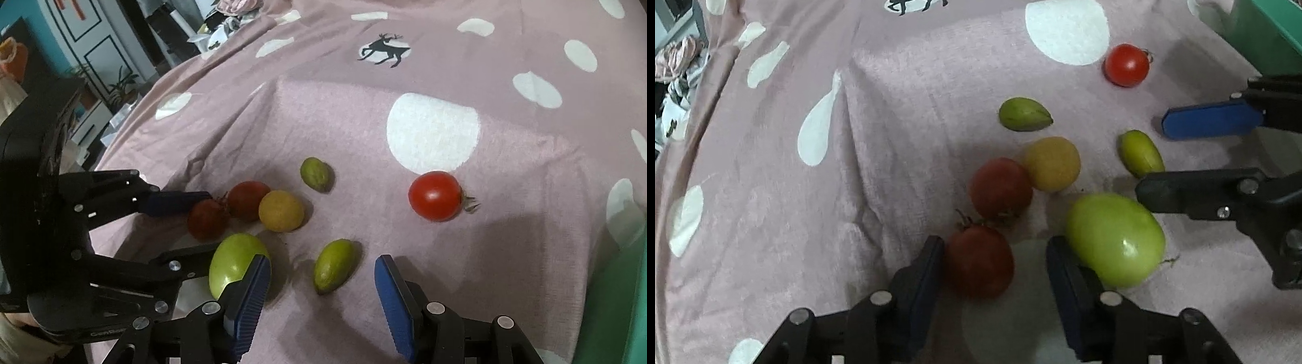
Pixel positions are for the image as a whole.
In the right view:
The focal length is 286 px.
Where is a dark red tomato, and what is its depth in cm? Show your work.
Pixel: (980, 261)
Opposite edges: (945, 262), (1014, 262)
Size in pixels = 1014 - 945 = 69 px
True size ≈ 2.7 cm
Distance = focal length × true size / size in pixels = 286 × 2.7 / 69 = 11.2 cm
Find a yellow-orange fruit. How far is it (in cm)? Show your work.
Pixel: (1051, 164)
Opposite edges: (1039, 139), (1066, 188)
Size in pixels = √((1066 - 1039)² + (188 - 139)²) = 56 px
True size ≈ 2.6 cm
Distance = focal length × true size / size in pixels = 286 × 2.6 / 56 = 13.3 cm
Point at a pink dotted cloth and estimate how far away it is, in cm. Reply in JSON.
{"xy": [914, 92], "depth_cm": 16.5}
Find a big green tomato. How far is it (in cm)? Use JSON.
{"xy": [1114, 239], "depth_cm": 9.5}
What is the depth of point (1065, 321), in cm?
7.8
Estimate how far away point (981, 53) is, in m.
0.175
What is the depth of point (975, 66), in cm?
17.4
